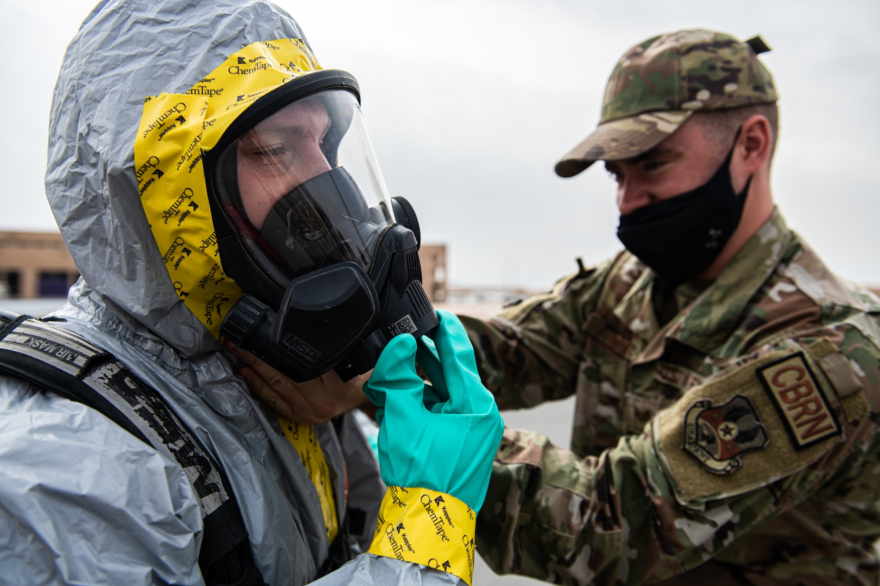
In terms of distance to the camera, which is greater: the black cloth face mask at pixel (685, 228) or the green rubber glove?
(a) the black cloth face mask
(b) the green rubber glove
a
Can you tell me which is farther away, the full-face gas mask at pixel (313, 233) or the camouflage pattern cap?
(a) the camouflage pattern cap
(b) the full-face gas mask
a
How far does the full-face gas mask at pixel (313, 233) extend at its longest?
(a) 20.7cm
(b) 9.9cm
a
